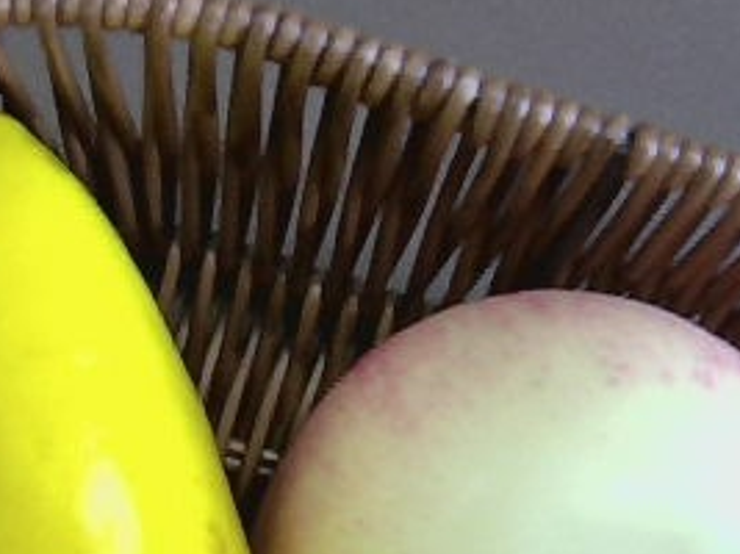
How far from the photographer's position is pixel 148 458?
5.72 inches

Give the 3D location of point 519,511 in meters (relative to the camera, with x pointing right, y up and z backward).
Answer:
(0.017, -0.026, -0.146)

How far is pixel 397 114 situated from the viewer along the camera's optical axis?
175 mm

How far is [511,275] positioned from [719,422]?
51 mm

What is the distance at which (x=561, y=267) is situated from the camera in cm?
19.2

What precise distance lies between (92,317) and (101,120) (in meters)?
0.045

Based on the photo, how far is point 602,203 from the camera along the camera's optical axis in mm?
181

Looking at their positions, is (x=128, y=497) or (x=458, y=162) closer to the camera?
(x=128, y=497)

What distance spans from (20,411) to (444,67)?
71 mm

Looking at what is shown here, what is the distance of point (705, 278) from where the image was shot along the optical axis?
0.613ft

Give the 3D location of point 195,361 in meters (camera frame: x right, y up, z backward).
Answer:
(-0.029, -0.014, -0.208)

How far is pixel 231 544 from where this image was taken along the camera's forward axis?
0.150 meters

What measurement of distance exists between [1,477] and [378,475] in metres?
0.044

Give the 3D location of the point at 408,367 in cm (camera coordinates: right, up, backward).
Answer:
(0.5, -1.1, -16.3)

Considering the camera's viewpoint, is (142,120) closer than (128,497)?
No

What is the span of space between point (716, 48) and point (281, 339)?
8.4 cm

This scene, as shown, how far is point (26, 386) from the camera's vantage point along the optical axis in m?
0.144

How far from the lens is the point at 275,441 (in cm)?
20.8

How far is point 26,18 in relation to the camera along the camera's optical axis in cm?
17.0

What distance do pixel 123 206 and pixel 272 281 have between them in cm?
2.7
